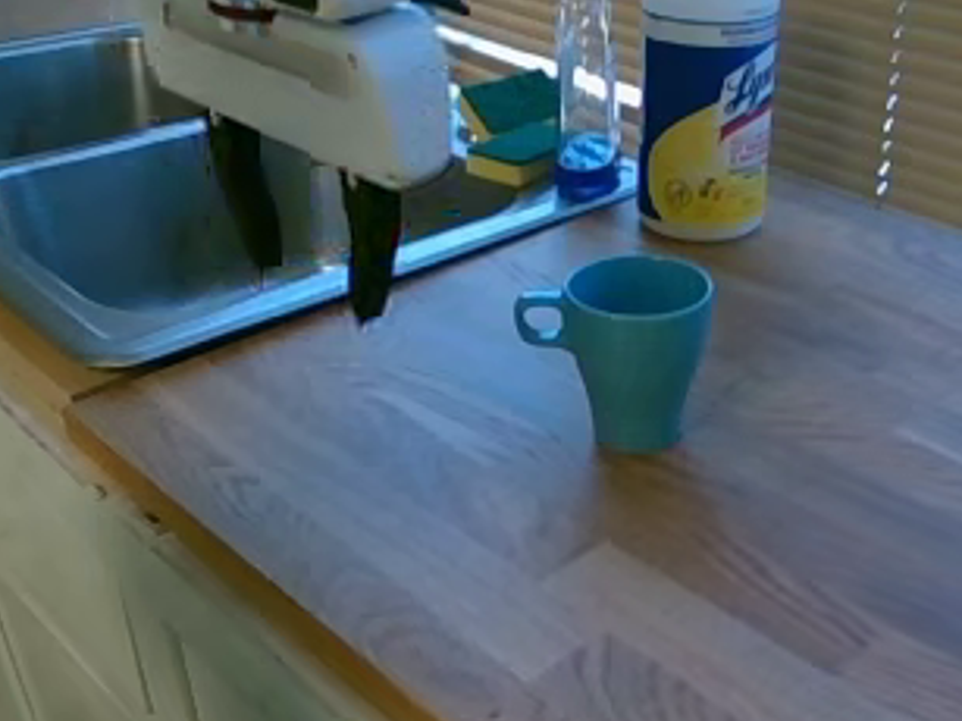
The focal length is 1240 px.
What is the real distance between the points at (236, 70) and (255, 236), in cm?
10.5
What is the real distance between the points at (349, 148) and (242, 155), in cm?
11.1
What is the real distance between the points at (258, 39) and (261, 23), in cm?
2.5
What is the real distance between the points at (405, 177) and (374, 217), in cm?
5.5
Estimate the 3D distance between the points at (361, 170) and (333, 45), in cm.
6.7
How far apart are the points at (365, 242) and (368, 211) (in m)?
0.018
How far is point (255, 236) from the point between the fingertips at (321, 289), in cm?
4.7
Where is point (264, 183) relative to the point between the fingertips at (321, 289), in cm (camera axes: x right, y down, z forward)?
-2.9, -5.7, -0.8
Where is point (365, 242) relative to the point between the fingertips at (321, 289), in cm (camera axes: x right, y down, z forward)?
3.7, -1.6, -6.7
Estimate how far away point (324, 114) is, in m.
0.573
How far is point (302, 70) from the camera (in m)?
0.572
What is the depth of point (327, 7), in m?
0.514
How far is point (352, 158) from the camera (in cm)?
57.5
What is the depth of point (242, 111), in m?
0.617
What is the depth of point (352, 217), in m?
0.610
